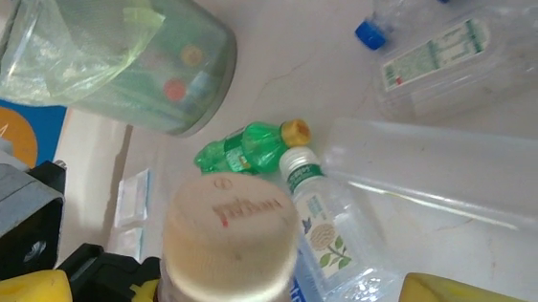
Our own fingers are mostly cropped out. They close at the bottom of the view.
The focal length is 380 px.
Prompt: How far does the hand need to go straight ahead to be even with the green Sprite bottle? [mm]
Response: 306mm

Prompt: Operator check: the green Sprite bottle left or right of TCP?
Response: right

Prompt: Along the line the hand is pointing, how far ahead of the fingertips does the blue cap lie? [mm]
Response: 315mm

